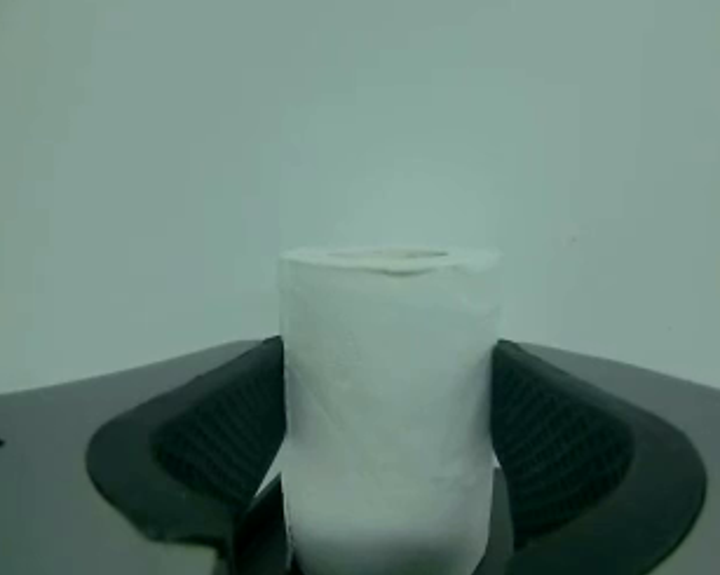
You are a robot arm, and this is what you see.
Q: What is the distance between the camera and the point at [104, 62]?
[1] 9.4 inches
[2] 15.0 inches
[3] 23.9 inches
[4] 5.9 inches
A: [1]
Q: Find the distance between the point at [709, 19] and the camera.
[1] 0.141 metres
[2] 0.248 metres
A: [1]
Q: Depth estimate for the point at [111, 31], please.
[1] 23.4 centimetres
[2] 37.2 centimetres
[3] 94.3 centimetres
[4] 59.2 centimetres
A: [1]
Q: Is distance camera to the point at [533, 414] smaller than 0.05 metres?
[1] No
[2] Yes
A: [1]
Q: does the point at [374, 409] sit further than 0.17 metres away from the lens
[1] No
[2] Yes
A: [1]
